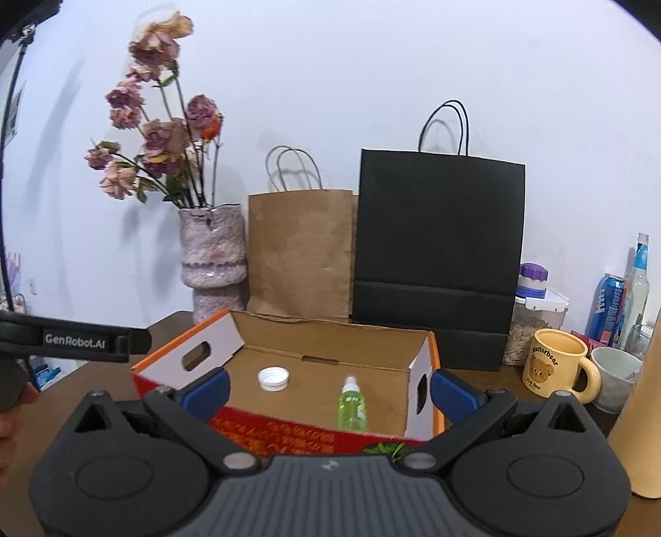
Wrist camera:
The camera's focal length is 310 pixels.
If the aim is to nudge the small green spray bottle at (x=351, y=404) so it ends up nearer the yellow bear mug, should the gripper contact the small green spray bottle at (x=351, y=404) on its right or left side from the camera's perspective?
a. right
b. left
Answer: b
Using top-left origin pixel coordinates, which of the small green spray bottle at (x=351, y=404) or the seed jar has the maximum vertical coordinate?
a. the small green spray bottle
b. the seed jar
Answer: a
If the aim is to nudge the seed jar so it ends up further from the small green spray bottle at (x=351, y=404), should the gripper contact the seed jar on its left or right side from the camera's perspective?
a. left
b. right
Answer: a
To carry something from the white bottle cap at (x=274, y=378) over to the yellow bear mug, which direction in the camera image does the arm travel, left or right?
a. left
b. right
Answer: b
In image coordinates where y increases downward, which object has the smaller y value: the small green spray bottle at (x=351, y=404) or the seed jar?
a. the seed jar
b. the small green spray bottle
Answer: a
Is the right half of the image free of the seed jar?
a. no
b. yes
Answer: a
